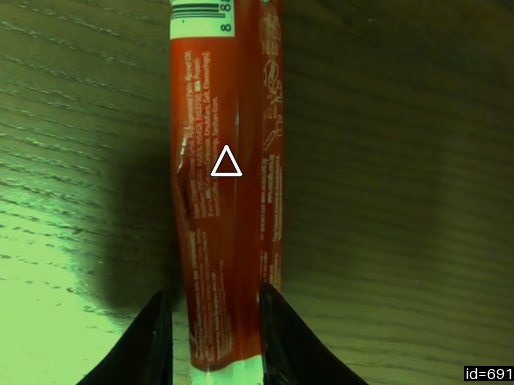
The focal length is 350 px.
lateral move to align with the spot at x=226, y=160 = Right 5 mm
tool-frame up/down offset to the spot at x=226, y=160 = Up 43 mm
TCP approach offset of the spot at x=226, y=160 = 6 mm
